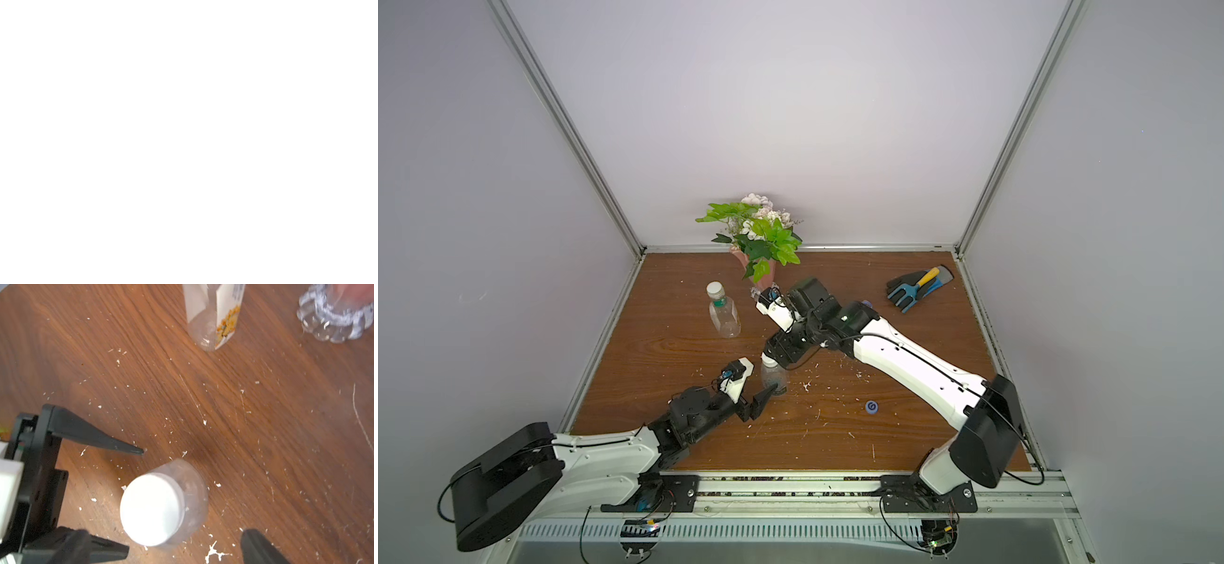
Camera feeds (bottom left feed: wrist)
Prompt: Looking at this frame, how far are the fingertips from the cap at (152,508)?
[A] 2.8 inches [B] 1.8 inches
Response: B

